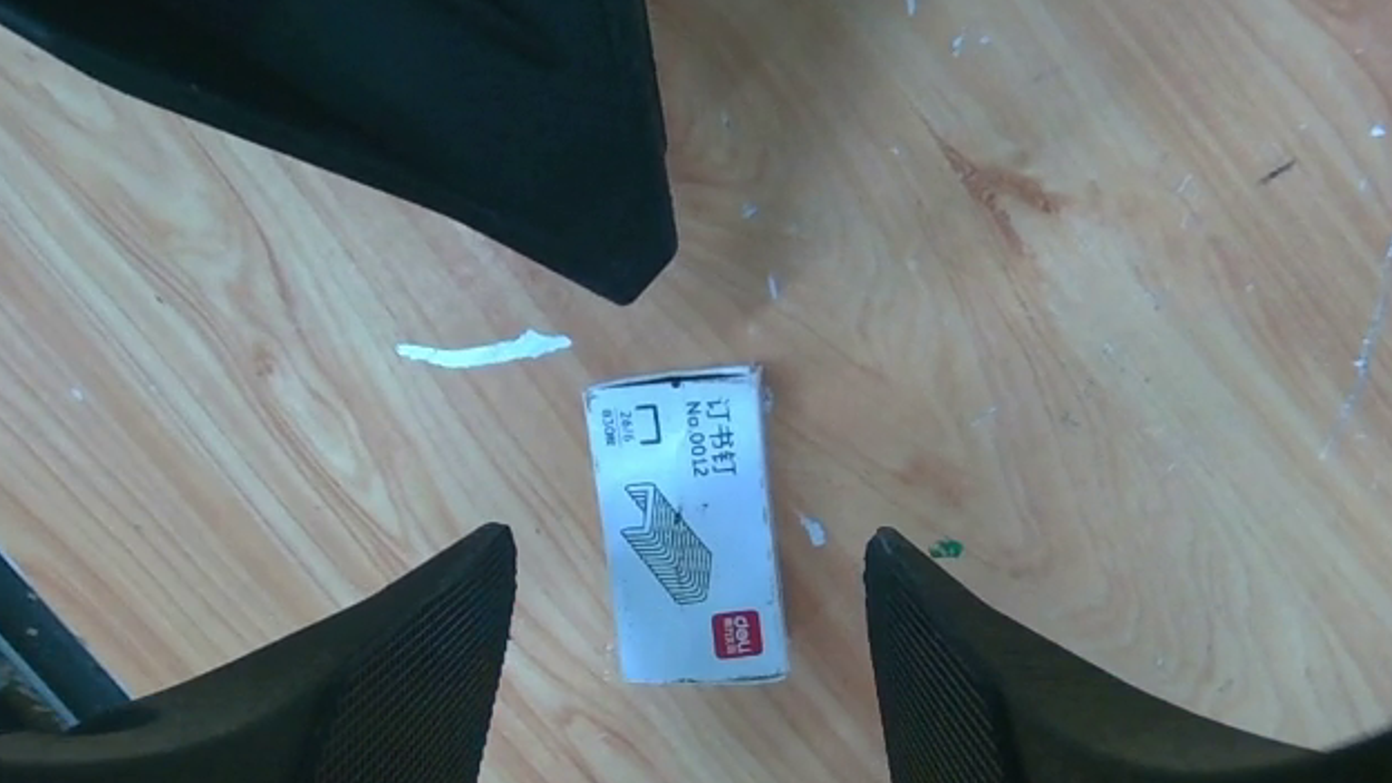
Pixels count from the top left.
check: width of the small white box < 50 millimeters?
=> Yes
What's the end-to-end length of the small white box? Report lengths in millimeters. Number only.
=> 56
